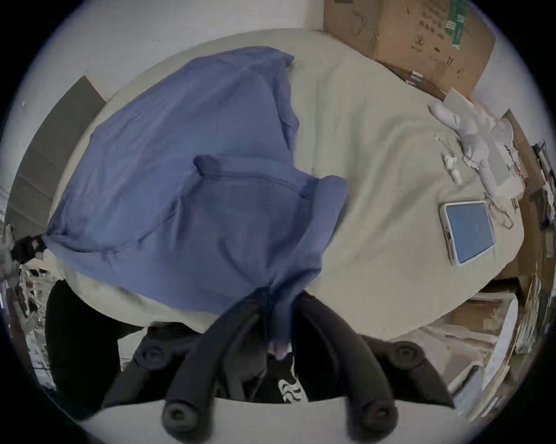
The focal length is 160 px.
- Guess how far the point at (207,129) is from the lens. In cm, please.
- ~17.7 centimetres
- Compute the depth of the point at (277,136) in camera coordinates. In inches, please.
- ~6.6 inches
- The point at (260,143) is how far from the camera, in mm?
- ~166 millimetres
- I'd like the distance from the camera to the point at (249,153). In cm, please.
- ~16.4 centimetres
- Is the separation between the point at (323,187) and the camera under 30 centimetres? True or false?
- true
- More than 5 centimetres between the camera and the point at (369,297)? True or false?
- true
